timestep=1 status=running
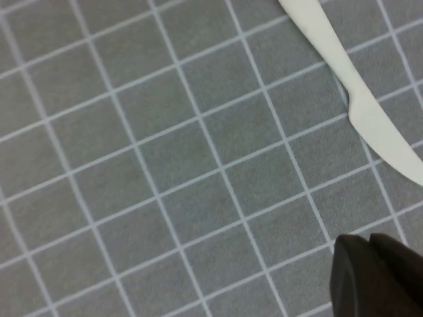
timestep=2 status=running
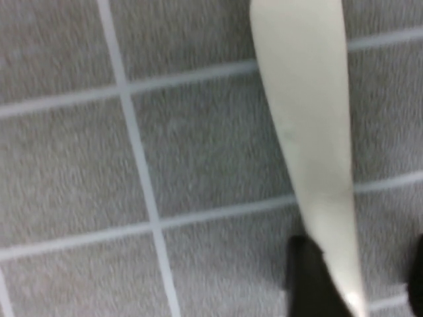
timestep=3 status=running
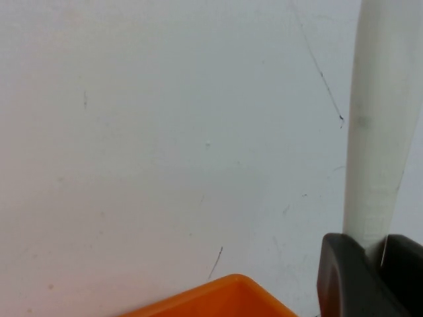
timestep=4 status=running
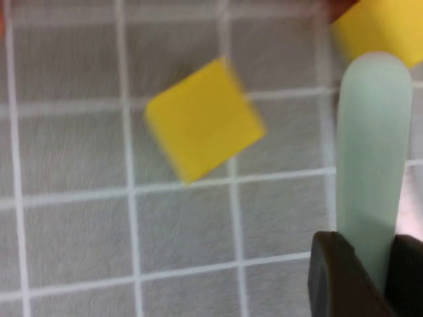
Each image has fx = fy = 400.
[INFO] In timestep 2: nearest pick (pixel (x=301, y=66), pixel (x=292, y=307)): Pixel (x=292, y=307)
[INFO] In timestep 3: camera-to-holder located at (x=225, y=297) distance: 256 mm
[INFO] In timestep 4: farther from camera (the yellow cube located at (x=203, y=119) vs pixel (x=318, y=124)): Pixel (x=318, y=124)
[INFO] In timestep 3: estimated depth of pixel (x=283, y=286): 405 mm
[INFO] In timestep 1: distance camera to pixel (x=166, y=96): 278 mm
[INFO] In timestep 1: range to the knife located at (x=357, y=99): 278 mm
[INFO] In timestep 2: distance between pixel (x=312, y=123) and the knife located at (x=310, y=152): 8 mm
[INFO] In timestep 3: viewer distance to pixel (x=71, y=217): 219 mm
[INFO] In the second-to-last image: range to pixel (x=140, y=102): 219 mm
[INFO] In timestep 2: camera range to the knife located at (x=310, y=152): 109 mm
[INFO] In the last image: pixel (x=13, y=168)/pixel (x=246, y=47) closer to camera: Pixel (x=13, y=168)
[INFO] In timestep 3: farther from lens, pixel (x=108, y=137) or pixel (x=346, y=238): Pixel (x=108, y=137)
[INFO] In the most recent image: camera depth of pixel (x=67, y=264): 187 mm
